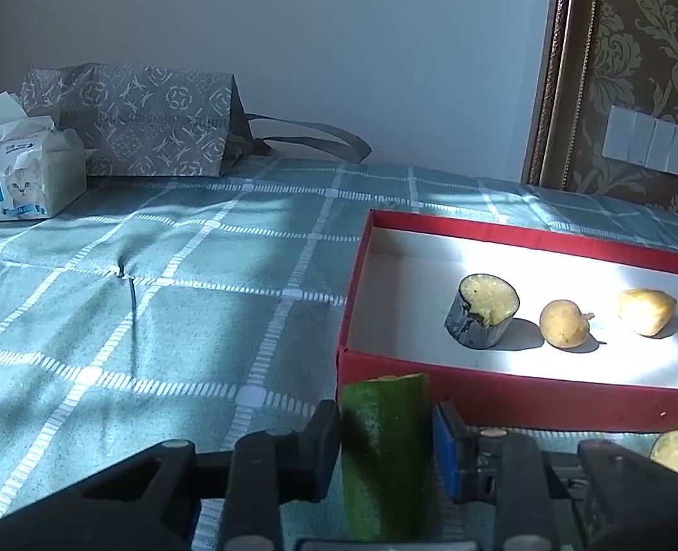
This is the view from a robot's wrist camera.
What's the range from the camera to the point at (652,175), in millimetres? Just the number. 683
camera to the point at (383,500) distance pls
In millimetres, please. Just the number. 127
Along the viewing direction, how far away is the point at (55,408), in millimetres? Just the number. 194
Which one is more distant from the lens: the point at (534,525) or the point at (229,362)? point at (229,362)
